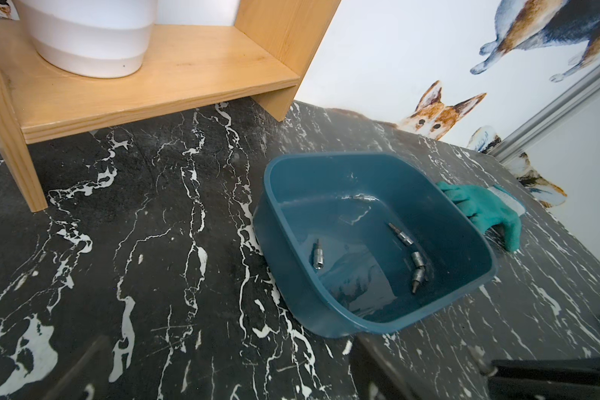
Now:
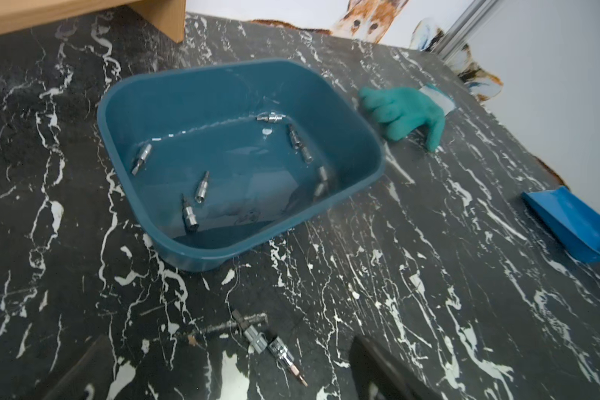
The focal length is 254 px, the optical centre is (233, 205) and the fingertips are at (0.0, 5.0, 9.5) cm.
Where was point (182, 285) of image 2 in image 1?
[309, 347]
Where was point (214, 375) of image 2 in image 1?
out of view
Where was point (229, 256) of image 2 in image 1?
[388, 330]
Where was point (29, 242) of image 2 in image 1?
[184, 281]
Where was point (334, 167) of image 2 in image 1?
[429, 256]
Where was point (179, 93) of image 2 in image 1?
[306, 171]
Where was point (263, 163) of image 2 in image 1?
[365, 240]
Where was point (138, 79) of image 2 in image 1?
[285, 158]
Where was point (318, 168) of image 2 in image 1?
[412, 253]
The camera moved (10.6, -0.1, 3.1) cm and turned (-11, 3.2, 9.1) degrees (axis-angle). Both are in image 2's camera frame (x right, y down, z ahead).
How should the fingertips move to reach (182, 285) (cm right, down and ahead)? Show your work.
Match in image 1: (309, 347)
Lens distortion: small
With the camera's turn undone = (309, 347) rotated by (11, -3.2, -9.1) degrees = (304, 276)
Shift in x = 304 - 182 = 122 px
Pixels from centre = 304 - 233 = 71 px
Depth = (focal length * move right - pixels from centre * move ahead) / shift = (254 * 10.6 - 71 * 3.1) / 122 = (2692.4 - 220.1) / 122 = 2472.3 / 122 = 20.3 cm
Right of the camera ≈ -4.0 cm
Down from the camera ≈ 5.9 cm
Offset = (right, down, depth) - fingertips = (-4.0, 5.9, 20.3) - (0.0, 5.0, 9.5) = (-4.0, 0.9, 10.8) cm
Between the fingers? no
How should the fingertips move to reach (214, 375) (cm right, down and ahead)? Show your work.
Match in image 1: out of view, so can't triangulate
Depth ≈ 17.9 cm
Right of the camera ≈ -1.3 cm
Down from the camera ≈ 11.2 cm
Offset = (right, down, depth) - fingertips = (-1.3, 11.2, 17.9) - (0.0, 5.0, 9.5) = (-1.3, 6.2, 8.4) cm
Between the fingers? no
